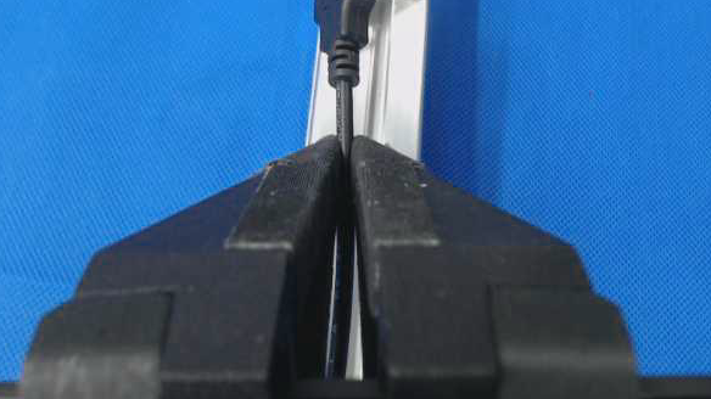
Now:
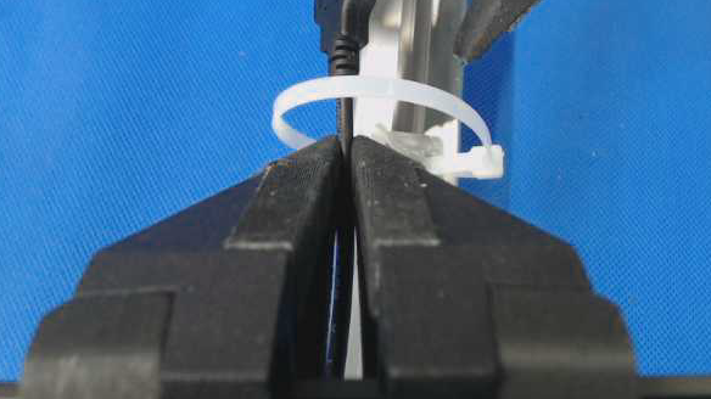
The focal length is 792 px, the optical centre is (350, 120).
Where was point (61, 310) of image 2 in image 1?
on the gripper
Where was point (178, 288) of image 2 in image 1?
on the gripper
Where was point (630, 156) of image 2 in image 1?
out of view
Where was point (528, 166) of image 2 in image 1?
out of view
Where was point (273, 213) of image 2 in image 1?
on the gripper
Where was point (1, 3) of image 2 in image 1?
out of view
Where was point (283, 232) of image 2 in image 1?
on the gripper
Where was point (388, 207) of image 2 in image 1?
on the gripper
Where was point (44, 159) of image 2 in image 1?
out of view
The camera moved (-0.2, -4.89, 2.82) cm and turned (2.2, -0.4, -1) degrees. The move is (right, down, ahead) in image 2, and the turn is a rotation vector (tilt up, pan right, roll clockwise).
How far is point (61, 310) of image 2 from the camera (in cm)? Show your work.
In image 1: it moves with the camera, so can't triangulate
Depth: about 8.0 cm
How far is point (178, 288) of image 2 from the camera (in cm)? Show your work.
In image 1: it moves with the camera, so can't triangulate
Depth: about 8.4 cm
